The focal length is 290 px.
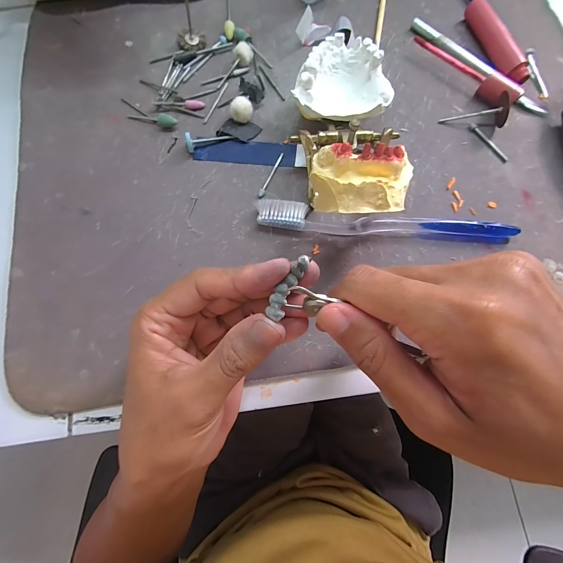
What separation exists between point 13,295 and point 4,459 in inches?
14.51

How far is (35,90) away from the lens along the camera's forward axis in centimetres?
25.2

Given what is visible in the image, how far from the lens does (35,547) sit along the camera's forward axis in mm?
424

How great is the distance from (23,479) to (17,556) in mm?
95

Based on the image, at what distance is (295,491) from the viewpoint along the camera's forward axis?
0.362 m

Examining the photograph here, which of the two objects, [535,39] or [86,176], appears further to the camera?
[535,39]

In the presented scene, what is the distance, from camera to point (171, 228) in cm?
22.5

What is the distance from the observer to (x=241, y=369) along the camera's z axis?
0.128m

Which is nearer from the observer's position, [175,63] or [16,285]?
[16,285]

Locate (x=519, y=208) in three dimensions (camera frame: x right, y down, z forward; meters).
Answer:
(0.182, -0.056, 0.222)

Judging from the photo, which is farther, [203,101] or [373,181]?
[203,101]

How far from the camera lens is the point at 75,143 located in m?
0.243

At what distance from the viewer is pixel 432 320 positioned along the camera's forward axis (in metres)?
0.098

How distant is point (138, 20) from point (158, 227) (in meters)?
0.205

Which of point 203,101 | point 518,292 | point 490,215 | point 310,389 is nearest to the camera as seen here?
point 518,292

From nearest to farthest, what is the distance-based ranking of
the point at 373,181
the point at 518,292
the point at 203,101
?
the point at 518,292, the point at 373,181, the point at 203,101

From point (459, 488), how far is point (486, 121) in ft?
3.425

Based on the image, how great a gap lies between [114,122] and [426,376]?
298 millimetres

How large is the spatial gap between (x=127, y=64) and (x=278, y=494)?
497 millimetres

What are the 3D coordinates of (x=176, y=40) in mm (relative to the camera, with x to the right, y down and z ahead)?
(-95, -218, 261)

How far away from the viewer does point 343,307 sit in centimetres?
12.0

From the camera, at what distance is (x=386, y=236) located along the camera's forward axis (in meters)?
0.219

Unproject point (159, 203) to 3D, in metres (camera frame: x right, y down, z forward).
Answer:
(-0.097, -0.062, 0.230)
